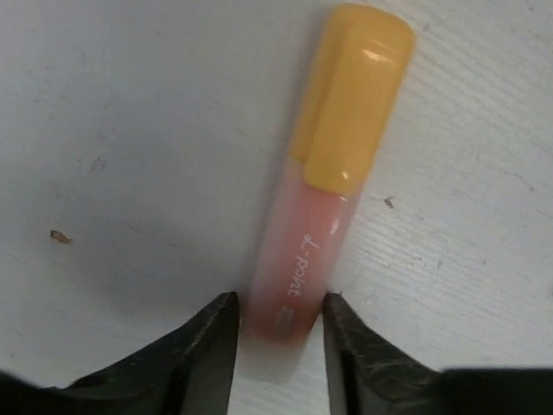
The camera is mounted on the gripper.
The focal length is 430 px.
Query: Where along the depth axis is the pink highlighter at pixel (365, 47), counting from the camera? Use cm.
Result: 10.1 centimetres
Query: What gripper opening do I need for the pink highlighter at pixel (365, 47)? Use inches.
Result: 0.8 inches
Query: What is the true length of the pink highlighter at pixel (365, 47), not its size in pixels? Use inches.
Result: 4.0 inches
